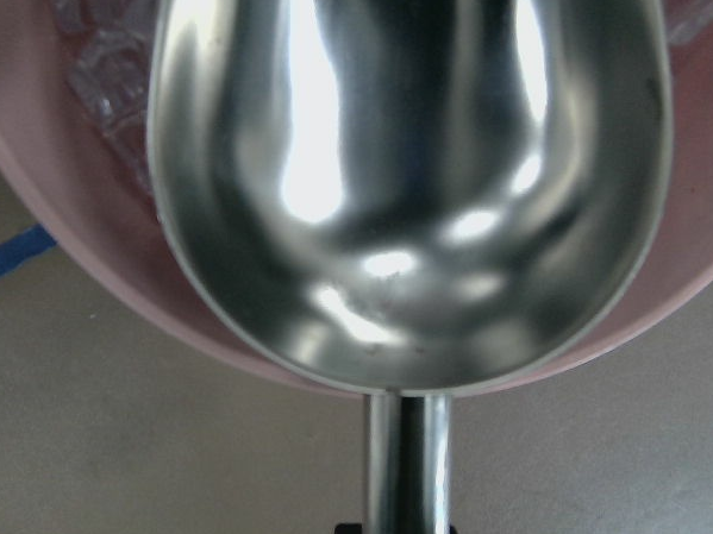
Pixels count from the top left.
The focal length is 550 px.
Distance from camera to point (635, 22): does it exceed 63 mm? True or false? True.
distance from camera to point (485, 194)? No need to be exact. Approx. 119 mm.
what depth is point (131, 299) at
No need to be exact. Approx. 115 mm.
Is point (607, 431) nearer to the camera than point (1, 139), or the other way round? Point (1, 139).
Please identify which of point (107, 447) and point (638, 412) is nearest the camera. Point (107, 447).
How far is point (638, 412) from point (607, 431)? No need to be exact. Approx. 18 mm.
If you measured straight from point (131, 299) to point (485, 194) with a ruler, what would you get? No need to be exact. Approx. 78 mm.
